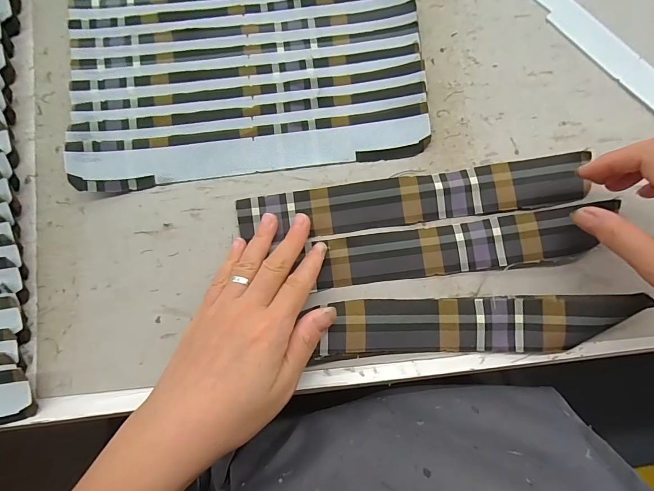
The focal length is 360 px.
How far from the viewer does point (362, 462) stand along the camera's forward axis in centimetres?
18.4

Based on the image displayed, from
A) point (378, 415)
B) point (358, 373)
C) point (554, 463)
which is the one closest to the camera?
point (554, 463)

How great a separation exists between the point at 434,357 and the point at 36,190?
12.28 inches

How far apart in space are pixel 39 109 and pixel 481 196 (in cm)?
33.6

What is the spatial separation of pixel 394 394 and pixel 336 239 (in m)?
0.120

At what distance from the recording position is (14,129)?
259 mm

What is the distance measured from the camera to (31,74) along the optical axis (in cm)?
26.8

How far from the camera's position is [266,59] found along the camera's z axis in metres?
0.273

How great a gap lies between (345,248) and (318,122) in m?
0.097

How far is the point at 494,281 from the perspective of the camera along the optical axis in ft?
0.846

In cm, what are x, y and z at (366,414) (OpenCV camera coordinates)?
(2.6, 10.9, 23.0)

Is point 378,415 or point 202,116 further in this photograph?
point 202,116

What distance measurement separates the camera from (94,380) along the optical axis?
25.0cm

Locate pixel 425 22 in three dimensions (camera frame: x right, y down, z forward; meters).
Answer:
(0.078, -0.176, 0.281)

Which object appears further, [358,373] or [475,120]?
[475,120]

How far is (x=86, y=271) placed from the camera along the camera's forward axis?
25.9 centimetres

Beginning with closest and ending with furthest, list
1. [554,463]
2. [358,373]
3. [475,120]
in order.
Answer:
1. [554,463]
2. [358,373]
3. [475,120]

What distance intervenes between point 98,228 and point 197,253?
2.87 inches

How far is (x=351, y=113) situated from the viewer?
27.1 centimetres

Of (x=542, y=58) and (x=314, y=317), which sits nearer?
(x=314, y=317)

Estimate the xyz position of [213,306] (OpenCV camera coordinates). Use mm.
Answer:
(-71, 38, 225)

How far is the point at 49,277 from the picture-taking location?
0.254 metres

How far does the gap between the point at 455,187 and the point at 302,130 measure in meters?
0.122
